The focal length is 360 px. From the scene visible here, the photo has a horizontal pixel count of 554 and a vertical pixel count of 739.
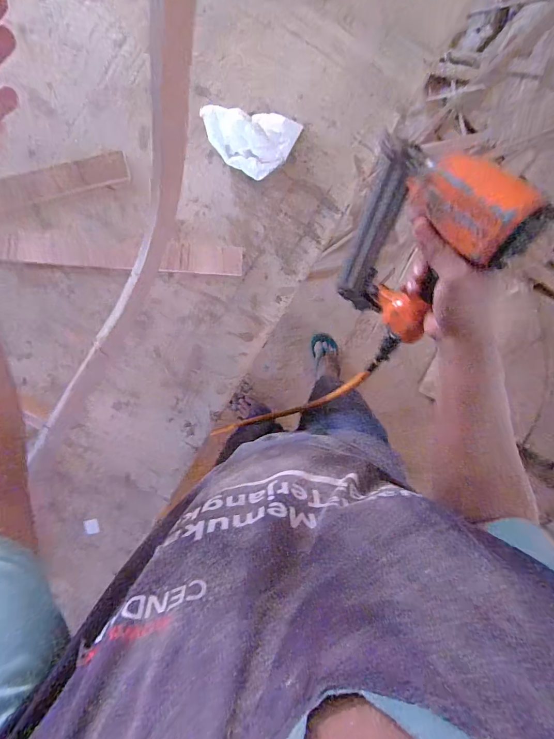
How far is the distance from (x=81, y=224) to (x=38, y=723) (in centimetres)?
67.1

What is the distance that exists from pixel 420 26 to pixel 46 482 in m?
1.057

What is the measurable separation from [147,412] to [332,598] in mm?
521

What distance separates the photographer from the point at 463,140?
1.494 m

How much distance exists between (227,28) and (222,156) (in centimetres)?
22.8

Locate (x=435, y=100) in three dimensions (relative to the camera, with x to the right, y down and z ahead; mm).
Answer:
(655, -1112, 1500)

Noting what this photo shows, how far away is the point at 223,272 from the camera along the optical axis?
66.3 cm

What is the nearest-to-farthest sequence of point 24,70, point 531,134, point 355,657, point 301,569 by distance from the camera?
point 355,657 → point 301,569 → point 24,70 → point 531,134

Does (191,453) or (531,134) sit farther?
(531,134)

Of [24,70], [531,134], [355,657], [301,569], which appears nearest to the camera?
[355,657]

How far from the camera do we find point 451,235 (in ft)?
1.057

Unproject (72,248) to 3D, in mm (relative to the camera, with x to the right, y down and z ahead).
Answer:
(-360, -213, 639)

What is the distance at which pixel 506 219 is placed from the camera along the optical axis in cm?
28.4

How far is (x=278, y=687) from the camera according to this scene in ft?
0.565

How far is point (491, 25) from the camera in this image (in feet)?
5.015

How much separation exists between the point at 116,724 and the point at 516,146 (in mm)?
2057

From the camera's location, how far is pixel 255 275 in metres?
0.668

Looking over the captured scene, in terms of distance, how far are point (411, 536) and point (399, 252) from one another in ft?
0.943

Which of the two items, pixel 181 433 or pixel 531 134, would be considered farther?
pixel 531 134

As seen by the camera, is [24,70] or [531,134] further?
[531,134]

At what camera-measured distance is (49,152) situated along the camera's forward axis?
25.25 inches

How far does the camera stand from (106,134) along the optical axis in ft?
2.119

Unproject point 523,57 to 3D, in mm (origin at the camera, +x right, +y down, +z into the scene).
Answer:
(1009, -1278, 1488)
